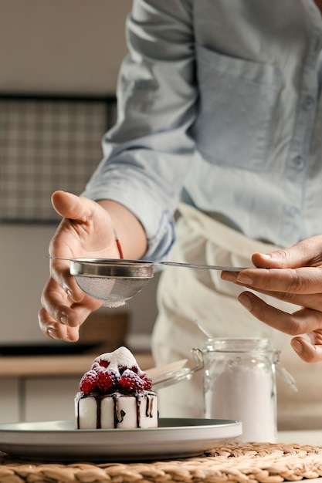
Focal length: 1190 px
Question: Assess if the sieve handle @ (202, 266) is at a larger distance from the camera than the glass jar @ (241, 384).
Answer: No

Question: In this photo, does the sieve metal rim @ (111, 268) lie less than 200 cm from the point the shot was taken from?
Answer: Yes

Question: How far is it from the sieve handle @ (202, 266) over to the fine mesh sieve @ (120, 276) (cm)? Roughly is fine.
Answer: Best guess: 11 cm.

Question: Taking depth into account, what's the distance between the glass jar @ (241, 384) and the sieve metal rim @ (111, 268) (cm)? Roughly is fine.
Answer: Estimated: 20 cm.

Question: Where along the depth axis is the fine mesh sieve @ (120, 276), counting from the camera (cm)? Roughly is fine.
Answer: Estimated at 108 cm.

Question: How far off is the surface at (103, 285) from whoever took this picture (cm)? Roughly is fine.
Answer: Looks like 109 cm.

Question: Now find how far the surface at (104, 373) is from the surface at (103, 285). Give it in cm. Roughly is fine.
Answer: About 8 cm.

